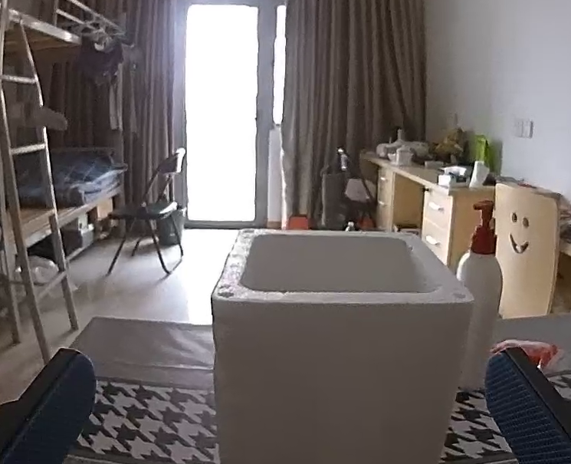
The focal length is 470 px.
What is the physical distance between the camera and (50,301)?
7.778 feet

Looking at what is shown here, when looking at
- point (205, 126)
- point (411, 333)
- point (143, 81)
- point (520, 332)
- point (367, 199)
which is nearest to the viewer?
point (411, 333)

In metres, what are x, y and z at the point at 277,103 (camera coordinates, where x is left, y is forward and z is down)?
(0.072, 3.913, -1.083)

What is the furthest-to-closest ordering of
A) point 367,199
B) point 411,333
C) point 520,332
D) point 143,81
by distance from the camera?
point 143,81 > point 367,199 > point 520,332 > point 411,333

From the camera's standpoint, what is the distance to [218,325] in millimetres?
295

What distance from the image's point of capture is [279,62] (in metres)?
3.84

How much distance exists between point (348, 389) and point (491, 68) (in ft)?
9.08

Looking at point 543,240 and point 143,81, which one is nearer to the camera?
point 543,240

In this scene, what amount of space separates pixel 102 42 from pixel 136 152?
1.13 metres

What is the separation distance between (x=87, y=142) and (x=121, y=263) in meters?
1.27

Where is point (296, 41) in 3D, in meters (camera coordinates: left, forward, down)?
(-0.088, 3.675, -1.562)

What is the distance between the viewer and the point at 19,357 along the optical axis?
1764 millimetres

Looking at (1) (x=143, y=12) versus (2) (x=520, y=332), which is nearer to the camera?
(2) (x=520, y=332)

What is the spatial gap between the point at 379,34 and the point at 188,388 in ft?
12.49

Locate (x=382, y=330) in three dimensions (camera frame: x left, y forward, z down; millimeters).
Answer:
(-62, 292, 63)

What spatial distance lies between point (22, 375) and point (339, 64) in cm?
324.8

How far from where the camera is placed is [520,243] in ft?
4.21

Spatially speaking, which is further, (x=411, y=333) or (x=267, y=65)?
(x=267, y=65)

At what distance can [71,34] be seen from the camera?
2.39m

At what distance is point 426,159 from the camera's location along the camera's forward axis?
9.812ft

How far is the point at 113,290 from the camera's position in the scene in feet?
8.71

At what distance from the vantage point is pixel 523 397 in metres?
0.09

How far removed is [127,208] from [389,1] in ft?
8.97
